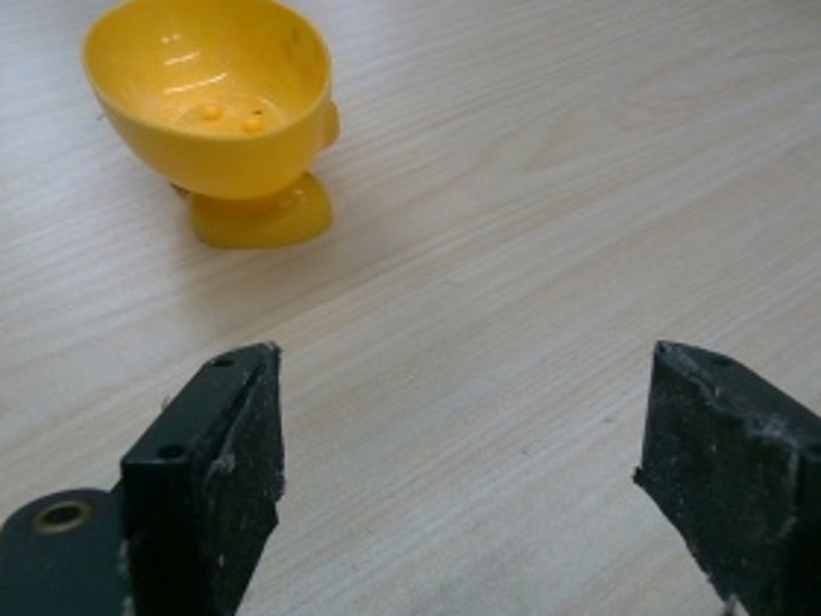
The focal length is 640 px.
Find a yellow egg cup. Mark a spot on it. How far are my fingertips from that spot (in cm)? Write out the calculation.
Where the fingertips would meet: at (468, 382), depth ≈ 11.4 cm
Yellow egg cup: at (209, 60), depth ≈ 23.9 cm
Forward = object depth − fingertip depth = 23.9 − 11.4 = 12.5 cm
Right of the fingertips ≈ -8.7 cm
Down from the fingertips ≈ -11.3 cm
Distance = √(forward² + right² + down²) = √(12.5² + (-8.7)² + (-11.3)²) = 19.0 cm
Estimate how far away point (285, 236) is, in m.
0.223
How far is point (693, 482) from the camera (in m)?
0.089
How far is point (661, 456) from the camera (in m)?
0.098
